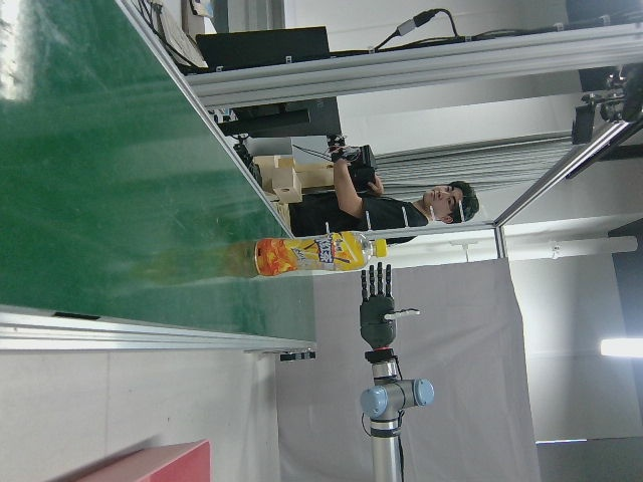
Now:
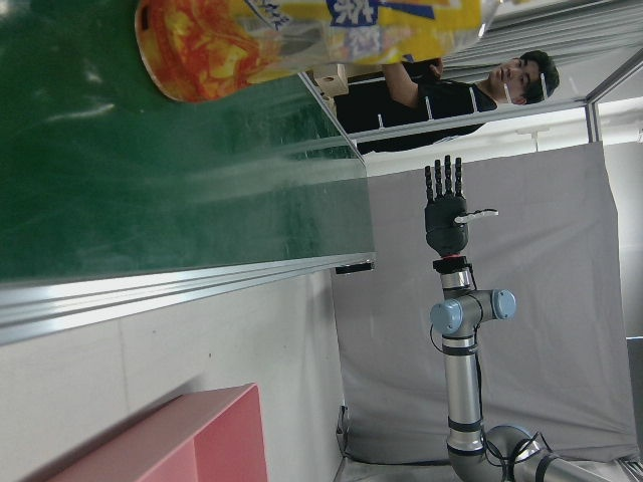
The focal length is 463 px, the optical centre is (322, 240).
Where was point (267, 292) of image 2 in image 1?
[219, 371]
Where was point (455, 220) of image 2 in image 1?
[385, 317]
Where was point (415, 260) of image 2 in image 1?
[352, 353]
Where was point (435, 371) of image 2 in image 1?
[366, 459]
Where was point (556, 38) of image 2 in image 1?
[479, 169]
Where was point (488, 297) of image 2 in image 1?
[410, 385]
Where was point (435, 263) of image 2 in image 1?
[367, 354]
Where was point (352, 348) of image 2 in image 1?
[290, 436]
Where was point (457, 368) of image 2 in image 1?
[382, 449]
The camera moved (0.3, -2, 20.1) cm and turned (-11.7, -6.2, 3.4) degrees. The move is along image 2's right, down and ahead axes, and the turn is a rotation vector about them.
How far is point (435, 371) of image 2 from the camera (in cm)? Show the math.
Match in image 1: (366, 459)
Lens distortion: small
Corrected for the turn = (366, 459) rotated by (11.7, 6.2, -3.4) degrees = (422, 351)
Shift in y = 351 - 371 = -20 px
Pixels from centre = 351 - 240 = 111 px
Depth = (focal length * move down - pixels from centre * move ahead) / shift = (463 * (-2) - 111 * 20.1) / (-20) = (-926 - 2231.1) / (-20) = -3157.1 / (-20) = 157.9 cm
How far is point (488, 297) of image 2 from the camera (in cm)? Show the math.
Match in image 1: (410, 385)
Lens distortion: small
Corrected for the turn = (410, 385) rotated by (11.7, 6.2, -3.4) degrees = (464, 282)
Shift in x = 464 - 488 = -24 px
Pixels from centre = 464 - 322 = 142 px
Depth = (focal length * move right - pixels from centre * move ahead) / shift = (463 * 0.3 - 142 * 20.1) / (-24) = (138.9 - 2854.2) / (-24) = -2715.3 / (-24) = 113.1 cm
